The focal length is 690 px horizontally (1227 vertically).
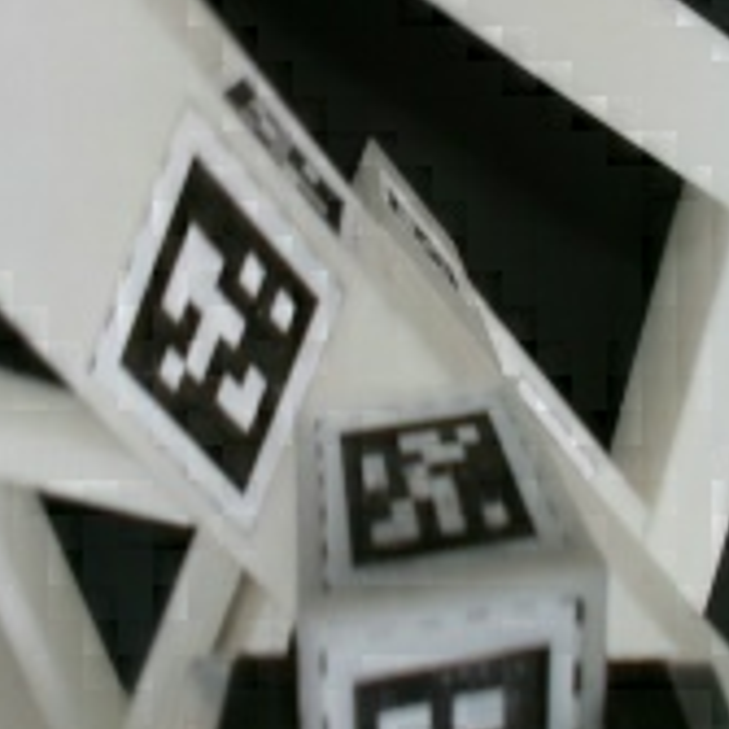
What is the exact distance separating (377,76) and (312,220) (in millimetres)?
91

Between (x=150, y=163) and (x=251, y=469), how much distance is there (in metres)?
0.03

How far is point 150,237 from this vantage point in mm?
104

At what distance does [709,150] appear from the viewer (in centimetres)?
16.2

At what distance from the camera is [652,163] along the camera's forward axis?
7.54 inches

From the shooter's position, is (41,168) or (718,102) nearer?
(41,168)

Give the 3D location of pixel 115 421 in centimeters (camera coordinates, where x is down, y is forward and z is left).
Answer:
(0.5, 10.9, 3.8)

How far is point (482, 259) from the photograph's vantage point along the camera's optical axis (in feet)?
0.65

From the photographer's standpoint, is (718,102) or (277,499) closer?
(277,499)

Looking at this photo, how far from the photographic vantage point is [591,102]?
0.16m

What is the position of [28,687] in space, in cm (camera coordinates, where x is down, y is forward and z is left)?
(3.4, 13.3, 6.2)

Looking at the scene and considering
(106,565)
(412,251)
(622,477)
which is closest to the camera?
(412,251)

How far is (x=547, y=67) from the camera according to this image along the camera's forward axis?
160 millimetres

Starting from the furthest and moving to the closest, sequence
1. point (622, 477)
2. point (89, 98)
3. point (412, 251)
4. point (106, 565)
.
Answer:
point (106, 565) > point (622, 477) > point (412, 251) > point (89, 98)

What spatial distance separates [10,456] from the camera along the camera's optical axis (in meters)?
0.12

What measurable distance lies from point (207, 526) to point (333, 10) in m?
0.10

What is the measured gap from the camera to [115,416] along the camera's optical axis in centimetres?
10.9

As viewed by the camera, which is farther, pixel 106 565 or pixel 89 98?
pixel 106 565

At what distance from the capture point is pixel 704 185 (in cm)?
16.3

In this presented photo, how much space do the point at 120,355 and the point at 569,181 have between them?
131 millimetres

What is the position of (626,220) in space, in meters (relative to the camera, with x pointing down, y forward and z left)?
(-0.023, 0.195, -0.076)

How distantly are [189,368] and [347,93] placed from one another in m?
0.10
